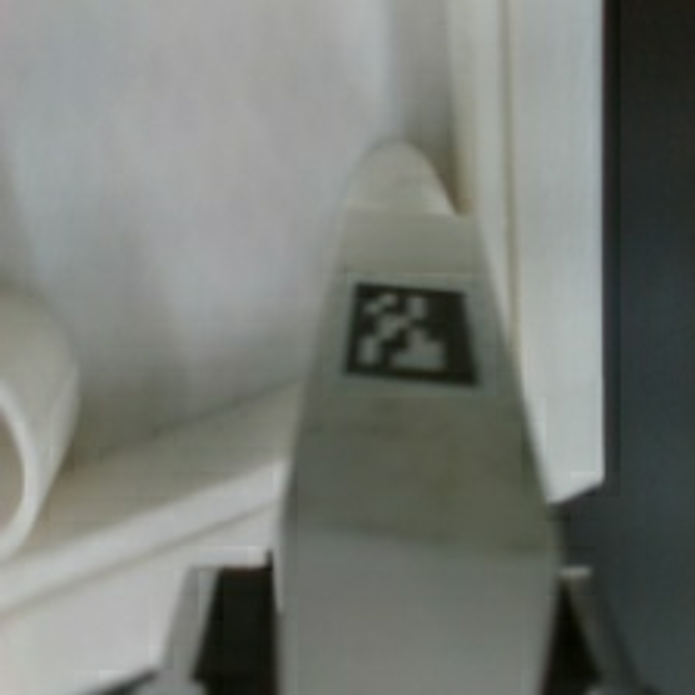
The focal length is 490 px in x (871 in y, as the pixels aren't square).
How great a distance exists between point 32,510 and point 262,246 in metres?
0.074

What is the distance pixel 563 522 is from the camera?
0.582 ft

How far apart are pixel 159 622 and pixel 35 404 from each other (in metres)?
0.049

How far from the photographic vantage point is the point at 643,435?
171 millimetres

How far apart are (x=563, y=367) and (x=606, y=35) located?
55 mm

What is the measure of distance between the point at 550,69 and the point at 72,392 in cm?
14.4

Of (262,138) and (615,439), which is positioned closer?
(262,138)

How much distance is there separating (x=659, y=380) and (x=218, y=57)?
153 millimetres

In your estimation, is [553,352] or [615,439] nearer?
[553,352]

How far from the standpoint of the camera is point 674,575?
187 millimetres

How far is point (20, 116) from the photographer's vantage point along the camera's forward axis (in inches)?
5.27

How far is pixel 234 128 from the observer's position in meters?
0.138

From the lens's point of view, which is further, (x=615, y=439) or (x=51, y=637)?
(x=615, y=439)

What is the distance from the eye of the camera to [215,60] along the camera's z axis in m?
0.133

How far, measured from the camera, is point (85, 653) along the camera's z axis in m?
0.144

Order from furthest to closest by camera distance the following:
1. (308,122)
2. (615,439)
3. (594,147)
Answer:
(615,439) → (308,122) → (594,147)

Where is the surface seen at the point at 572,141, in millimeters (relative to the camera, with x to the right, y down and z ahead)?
(52, -27, 117)

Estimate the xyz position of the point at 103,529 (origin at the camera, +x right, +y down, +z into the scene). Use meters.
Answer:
(-0.071, 0.030, 0.140)

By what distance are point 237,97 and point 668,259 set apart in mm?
136

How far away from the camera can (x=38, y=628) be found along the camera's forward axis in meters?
0.141

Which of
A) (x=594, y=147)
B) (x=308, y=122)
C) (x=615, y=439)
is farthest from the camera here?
(x=615, y=439)

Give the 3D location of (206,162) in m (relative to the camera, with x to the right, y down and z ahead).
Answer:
(-0.041, -0.029, 0.139)

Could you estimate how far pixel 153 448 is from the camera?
0.153m
